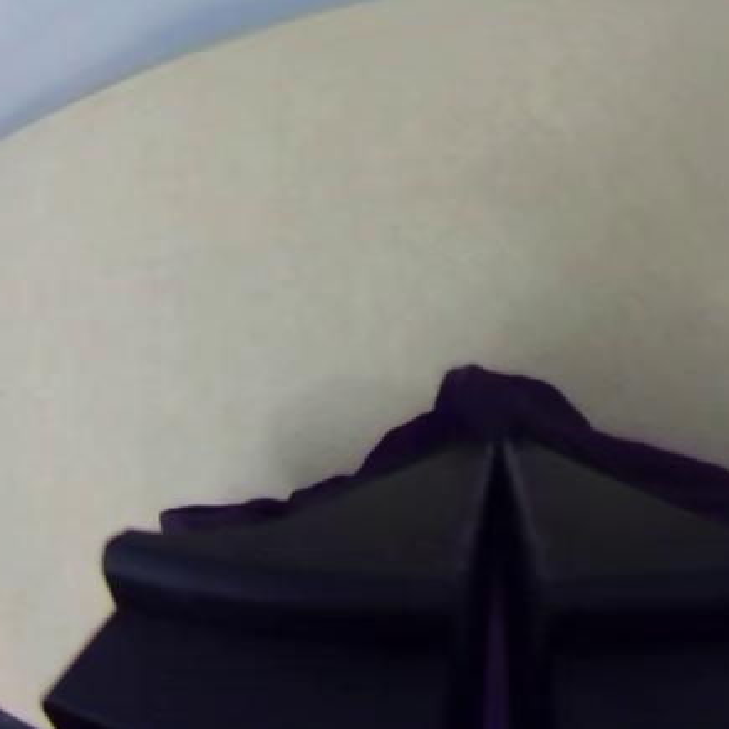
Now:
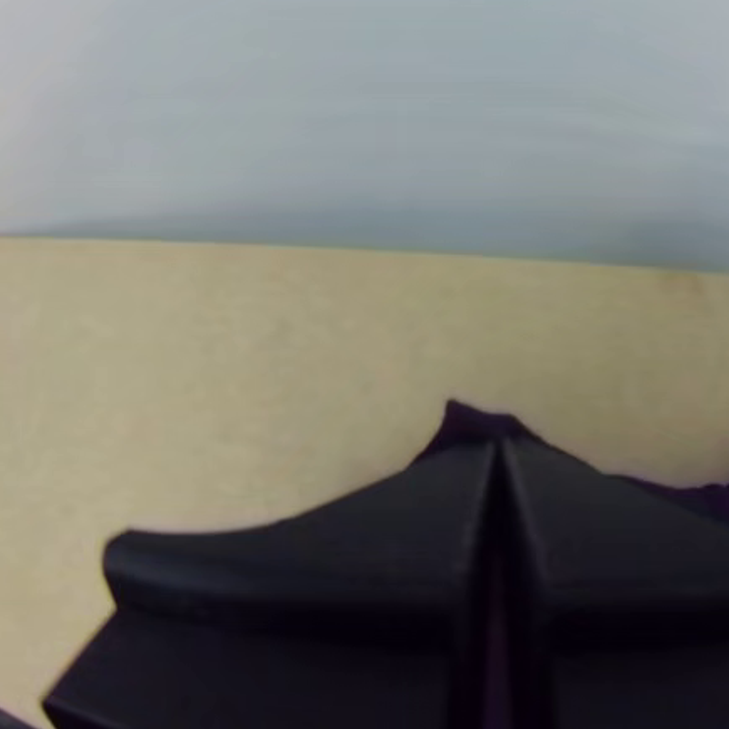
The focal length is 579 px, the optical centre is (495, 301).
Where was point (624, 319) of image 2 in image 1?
[521, 25]
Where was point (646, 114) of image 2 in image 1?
out of view
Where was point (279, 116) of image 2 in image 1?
out of view
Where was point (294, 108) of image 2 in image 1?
out of view
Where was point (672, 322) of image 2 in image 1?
[585, 18]
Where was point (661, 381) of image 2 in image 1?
[576, 81]
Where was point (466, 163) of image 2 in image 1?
out of view
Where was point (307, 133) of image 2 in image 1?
out of view
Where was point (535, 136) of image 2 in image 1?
out of view
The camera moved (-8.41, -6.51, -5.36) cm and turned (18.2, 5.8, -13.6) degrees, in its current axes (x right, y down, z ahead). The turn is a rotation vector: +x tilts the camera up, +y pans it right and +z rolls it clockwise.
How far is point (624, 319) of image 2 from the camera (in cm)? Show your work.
Same point in image 1: (521, 25)
Lens distortion: too large to triangulate
Estimated depth ≈ 40.1 cm
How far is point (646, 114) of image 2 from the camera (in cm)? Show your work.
Same point in image 1: out of view, so can't triangulate
Estimated depth ≈ 35.7 cm
